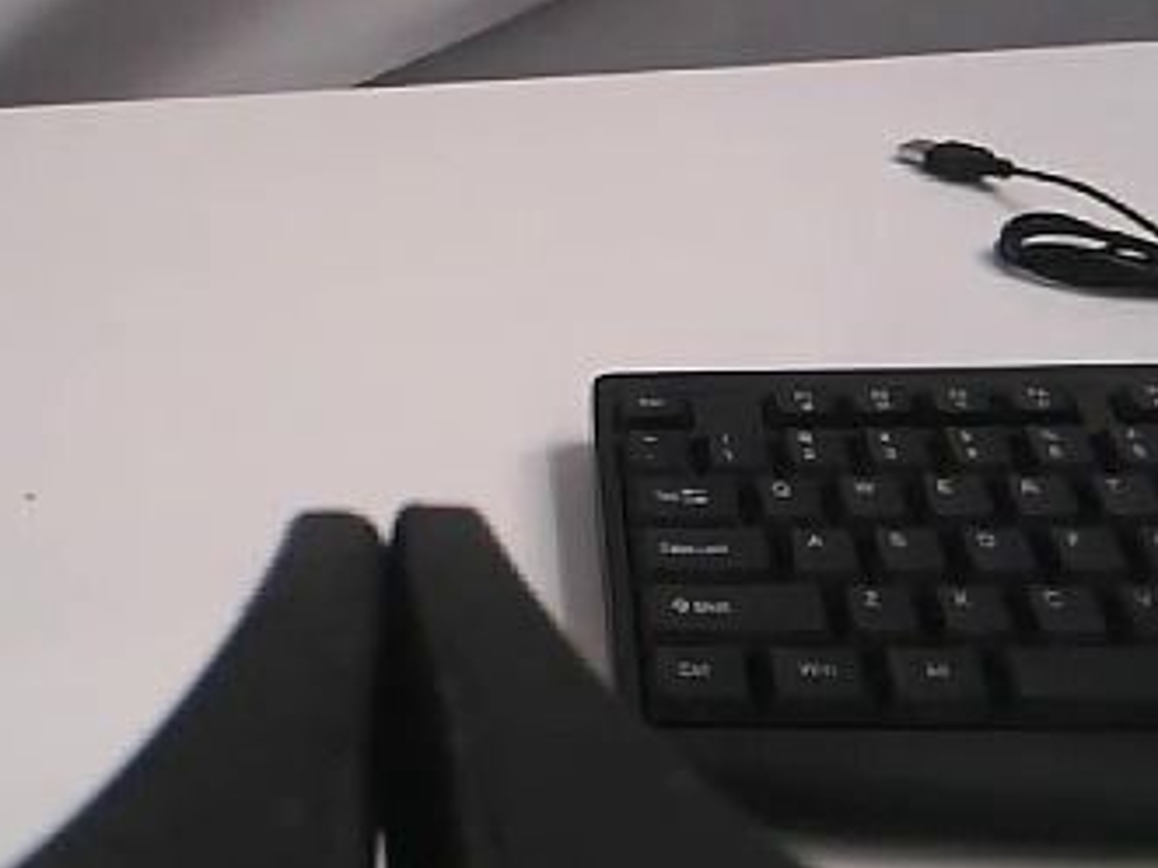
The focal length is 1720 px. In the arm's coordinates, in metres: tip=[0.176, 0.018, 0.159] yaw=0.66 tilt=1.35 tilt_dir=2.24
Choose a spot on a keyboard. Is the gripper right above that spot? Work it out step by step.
Keyboard: at (1009, 551)
Spot straight below the gripper: below the picture
Offset right in the picture ≈ 0.126 m
Offset up in the picture ≈ 0.190 m
Picture right, in the arm's axes = (cos(yaw), sin(yaw)) = (cos(0.66), sin(0.66)) = (0.790, 0.613)
Picture up, in the arm's axes = (-sin(yaw), cos(yaw)) = (-0.613, 0.790)
Move = offset right × picture right + offset up × picture up = 0.126 × (0.790, 0.613) + 0.190 × (-0.613, 0.790) = (-0.017, 0.227) m
Goal = tip + move = (0.176, 0.018) + (-0.017, 0.227) = (0.159, 0.245) m
Length of the move = √((-0.017)² + 0.227²) = 0.228 m
Lined up (within 0.02 m)? 0.228 ≥ 0.02, so no
